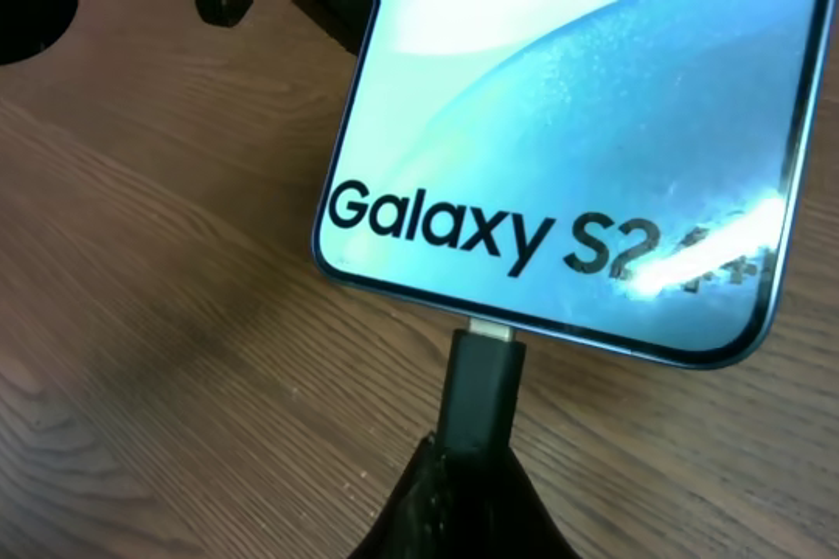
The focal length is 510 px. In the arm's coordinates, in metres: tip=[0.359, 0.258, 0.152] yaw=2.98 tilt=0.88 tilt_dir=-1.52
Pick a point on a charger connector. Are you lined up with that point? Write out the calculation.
Charger connector: at (485, 381)
Spot straight below the gripper: (561, 489)
Offset right in the picture ~ 0.006 m, after correcting for the viewing angle (in raw pixels, the point is left of the landing spot)
Offset up in the picture ~ 0.011 m
Picture right, in the arm's axes = (cos(yaw), sin(yaw)) = (cos(2.98), sin(2.98)) = (-0.987, 0.161)
Picture up, in the arm's axes = (-sin(yaw), cos(yaw)) = (-0.161, -0.987)
Move = offset right * picture right + offset up * picture up = 0.006 * (-0.987, 0.161) + 0.011 * (-0.161, -0.987) = (-0.008, -0.010) m
Goal = tip + move = (0.359, 0.258) + (-0.008, -0.010) = (0.351, 0.248) m
Length of the move = sqrt((-0.008)**2 + (-0.010)**2) = 0.013 m
Lined up (within 0.02 m)? 0.013 < 0.02, so yes
